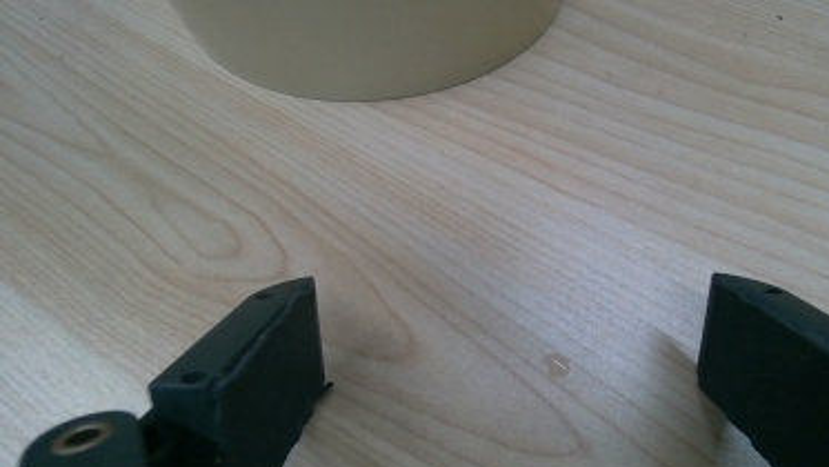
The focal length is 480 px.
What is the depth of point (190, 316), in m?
0.109
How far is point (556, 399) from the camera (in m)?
0.100
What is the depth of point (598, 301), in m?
0.111
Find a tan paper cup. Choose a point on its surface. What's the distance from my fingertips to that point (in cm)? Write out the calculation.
Where the fingertips would meet: pixel (508, 303), depth ~ 11.2 cm
Tan paper cup: pixel (316, 50), depth ~ 12.6 cm
Ahead = object depth - fingertip depth = 12.6 - 11.2 = 1.4 cm
Right of the fingertips ~ -4.9 cm
Down from the fingertips ~ -6.5 cm
Distance = sqrt(ahead**2 + right**2 + down**2) = sqrt(1.4**2 + (-4.9)**2 + (-6.5)**2) = 8.3 cm
